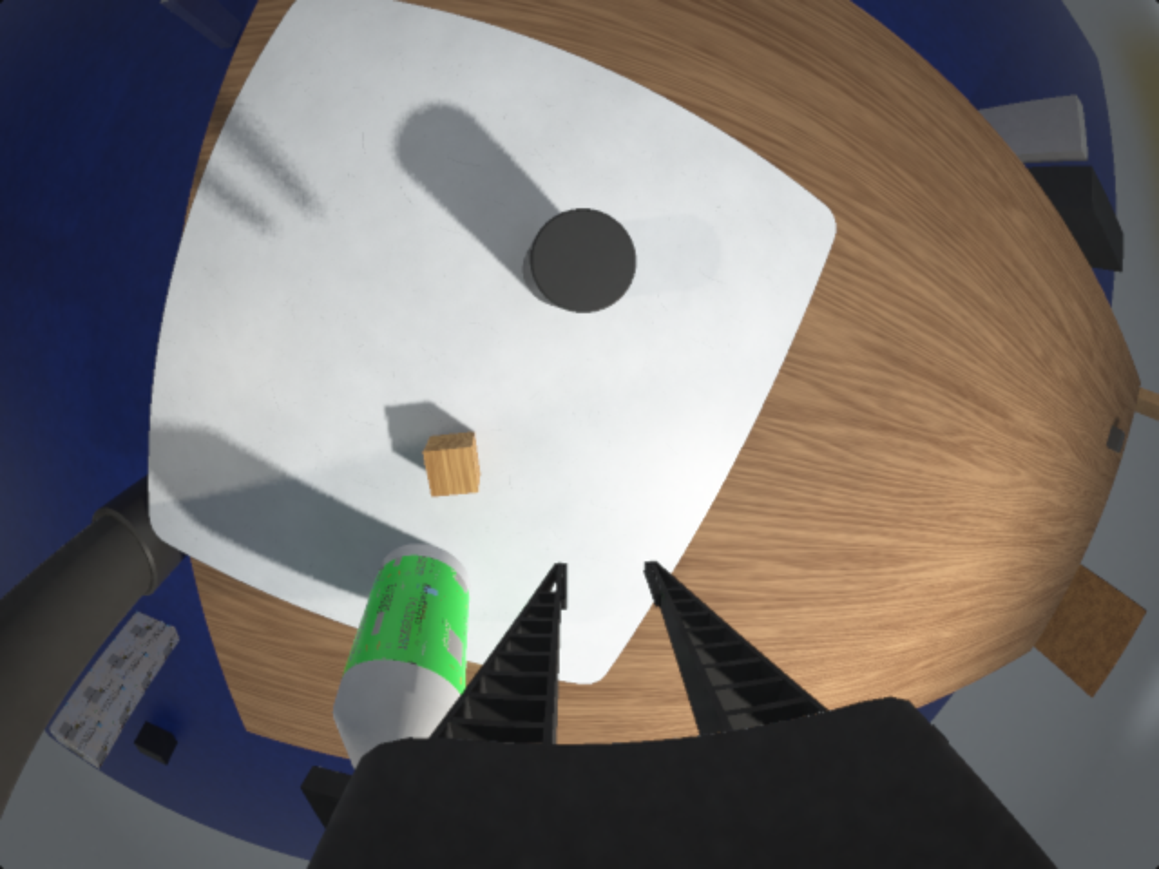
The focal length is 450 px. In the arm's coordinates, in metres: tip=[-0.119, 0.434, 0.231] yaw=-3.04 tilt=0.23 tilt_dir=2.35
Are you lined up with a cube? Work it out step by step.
Cube: at (451, 464)
Spot straight below the gripper: (554, 428)
Error right in the picture: about -0.063 m
Error up in the picture: about -0.008 m
Picture right, in the arm's axes = (cos(yaw), sin(yaw)) = (cos(-3.04), sin(-3.04)) = (-0.995, -0.101)
Picture up, in the arm's axes = (-sin(yaw), cos(yaw)) = (0.101, -0.995)
Move = error right * picture right + error up * picture up = -0.063 * (-0.995, -0.101) + (-0.008) * (0.101, -0.995) = (0.062, 0.014) m
New position = tip + move = (-0.119, 0.434) + (0.062, 0.014) = (-0.057, 0.448) m
Distance to move = sqrt(0.062^2 + 0.014^2) = 0.064 m
Lined up (within 0.02 m)? 0.064 >= 0.02, so no
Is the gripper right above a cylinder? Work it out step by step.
Cylinder: at (580, 261)
Spot straight below the gripper: (554, 428)
Error right in the picture: about 0.004 m
Error up in the picture: about 0.099 m
Picture right, in the arm's axes = (cos(yaw), sin(yaw)) = (cos(-3.04), sin(-3.04)) = (-0.995, -0.101)
Picture up, in the arm's axes = (-sin(yaw), cos(yaw)) = (0.101, -0.995)
Move = error right * picture right + error up * picture up = 0.004 * (-0.995, -0.101) + 0.099 * (0.101, -0.995) = (0.006, -0.099) m
New position = tip + move = (-0.119, 0.434) + (0.006, -0.099) = (-0.113, 0.335) m
Distance to move = sqrt(0.006^2 + (-0.099)^2) = 0.099 m
Lined up (within 0.02 m)? 0.099 >= 0.02, so no
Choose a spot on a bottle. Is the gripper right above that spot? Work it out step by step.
Bottle: at (406, 650)
Spot straight below the gripper: (554, 428)
Error right in the picture: about -0.091 m
Error up in the picture: about -0.079 m
Picture right, in the arm's axes = (cos(yaw), sin(yaw)) = (cos(-3.04), sin(-3.04)) = (-0.995, -0.101)
Picture up, in the arm's axes = (-sin(yaw), cos(yaw)) = (0.101, -0.995)
Move = error right * picture right + error up * picture up = -0.091 * (-0.995, -0.101) + (-0.079) * (0.101, -0.995) = (0.083, 0.088) m
New position = tip + move = (-0.119, 0.434) + (0.083, 0.088) = (-0.036, 0.522) m
Distance to move = sqrt(0.083^2 + 0.088^2) = 0.121 m
Lined up (within 0.02 m)? 0.121 >= 0.02, so no
